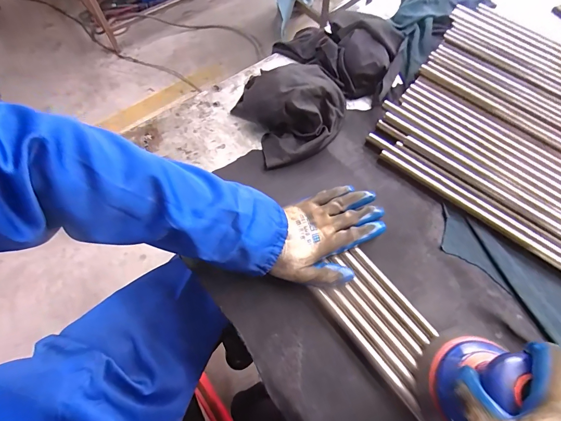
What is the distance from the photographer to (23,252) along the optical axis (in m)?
1.098

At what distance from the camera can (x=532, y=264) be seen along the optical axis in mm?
400

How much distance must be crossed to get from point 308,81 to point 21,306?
4.093 ft

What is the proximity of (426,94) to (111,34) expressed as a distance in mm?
1577

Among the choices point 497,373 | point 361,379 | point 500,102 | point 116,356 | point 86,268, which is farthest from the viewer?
point 86,268

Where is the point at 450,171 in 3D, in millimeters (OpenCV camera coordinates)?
(244, -56, 449)

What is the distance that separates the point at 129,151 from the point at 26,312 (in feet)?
3.899

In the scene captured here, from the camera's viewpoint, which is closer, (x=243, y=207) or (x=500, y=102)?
(x=243, y=207)

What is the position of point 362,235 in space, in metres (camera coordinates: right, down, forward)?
(0.101, 0.031, 0.387)

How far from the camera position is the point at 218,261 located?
1.077 feet

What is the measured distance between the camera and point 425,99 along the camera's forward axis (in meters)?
0.497

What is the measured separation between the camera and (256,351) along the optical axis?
1.152 feet

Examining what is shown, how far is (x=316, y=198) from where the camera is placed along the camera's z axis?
40.3 cm

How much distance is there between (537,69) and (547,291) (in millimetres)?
357

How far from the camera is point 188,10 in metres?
1.606

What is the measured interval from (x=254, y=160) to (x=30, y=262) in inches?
43.07

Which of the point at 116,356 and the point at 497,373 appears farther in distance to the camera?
the point at 116,356

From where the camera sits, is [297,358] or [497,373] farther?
[297,358]

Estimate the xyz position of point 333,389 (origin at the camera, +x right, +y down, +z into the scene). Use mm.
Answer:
(58, 195, 341)

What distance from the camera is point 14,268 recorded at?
3.614 ft

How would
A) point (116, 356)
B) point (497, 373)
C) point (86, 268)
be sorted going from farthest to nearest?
point (86, 268), point (116, 356), point (497, 373)

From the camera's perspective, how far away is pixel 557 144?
1.527ft

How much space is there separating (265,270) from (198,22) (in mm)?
1721
